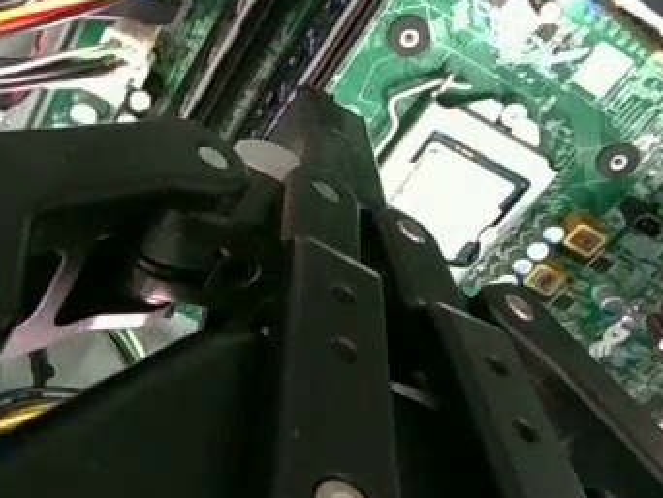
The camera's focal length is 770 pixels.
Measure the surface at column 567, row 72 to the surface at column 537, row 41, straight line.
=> 1.3 centimeters
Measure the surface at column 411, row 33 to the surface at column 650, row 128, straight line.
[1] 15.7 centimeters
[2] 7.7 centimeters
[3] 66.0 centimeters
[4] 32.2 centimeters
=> 2
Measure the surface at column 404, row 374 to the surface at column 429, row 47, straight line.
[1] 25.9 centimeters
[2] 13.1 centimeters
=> 2
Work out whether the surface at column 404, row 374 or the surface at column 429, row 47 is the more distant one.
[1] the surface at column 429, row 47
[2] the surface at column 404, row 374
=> 1
